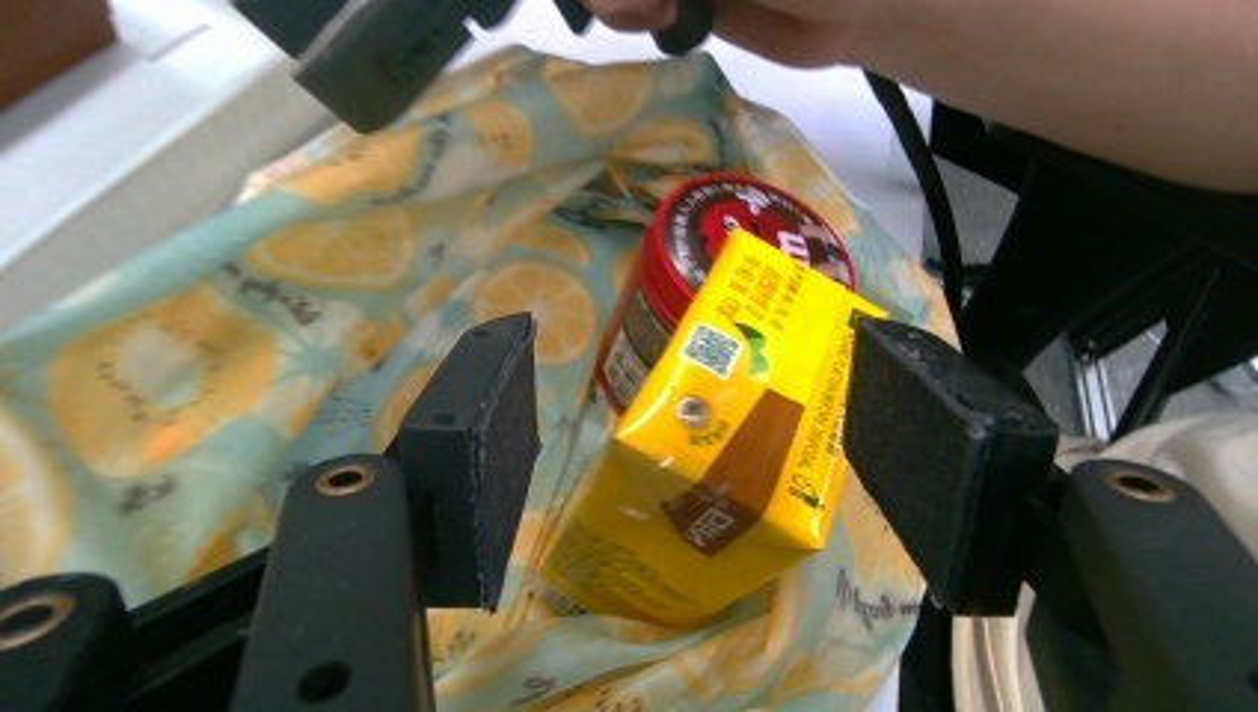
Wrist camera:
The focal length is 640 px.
Query: If the gripper picked up the yellow carton at <701, 511>, would it bring it closer to the camera or farther from the camera to place it at the red-lidded jar?
Result: farther
Query: Would the yellow carton at <701, 511> turn out too wide for fingers spreading to 8 cm? True or false?
Result: false
Query: If the red-lidded jar were picked up and set down at the lemon-print bag at <232, 363>, which way would it have moved across the image: left or right?
Result: left
Query: In the camera view, which way is the lemon-print bag at <232, 363> from the yellow carton at <701, 511>: left or right?
Result: left
Query: quick one: in the image, would the yellow carton at <701, 511> go down or up to get to the red-lidded jar?
Result: up
Query: To be placed on the lemon-print bag at <232, 363>, does the red-lidded jar have to go down or up in the frame?
Result: down
